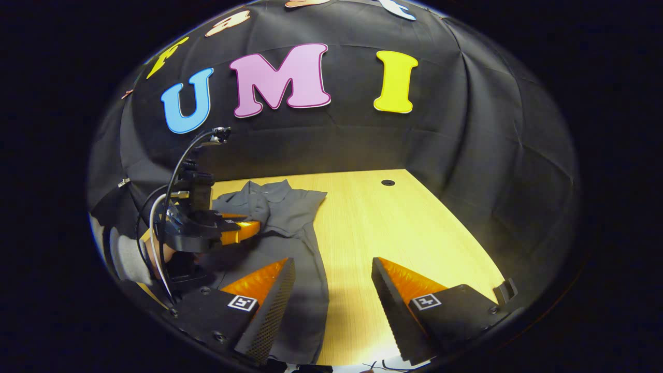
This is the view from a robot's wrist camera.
Let me know the depth of the worktop at (414, 223).
1) 679mm 2) 390mm 3) 2062mm 4) 1183mm
Answer:
2) 390mm
How far is it from the spot at pixel (303, 269) over to the worktop at (414, 223)?
1) 83mm 2) 568mm 3) 158mm 4) 300mm
Answer:
4) 300mm
How far back is the spot at pixel (229, 206) relative to the spot at pixel (407, 217), as seen by the camera?
1) 177mm 2) 89mm 3) 353mm
Answer:
2) 89mm
